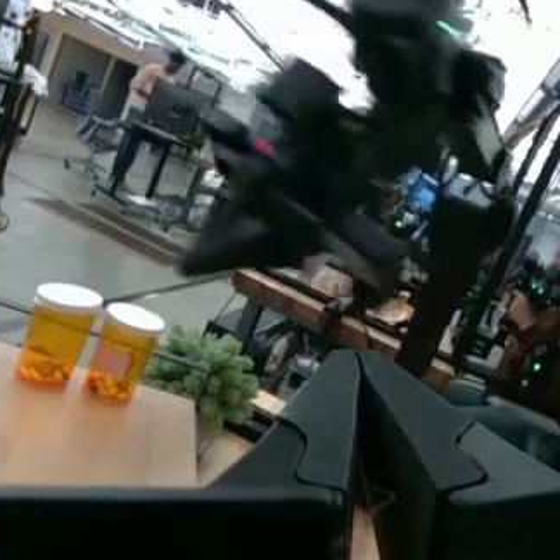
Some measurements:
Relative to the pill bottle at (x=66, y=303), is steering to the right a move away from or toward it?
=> Away from
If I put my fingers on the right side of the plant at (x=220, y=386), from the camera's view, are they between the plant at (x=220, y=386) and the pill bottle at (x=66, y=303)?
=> No
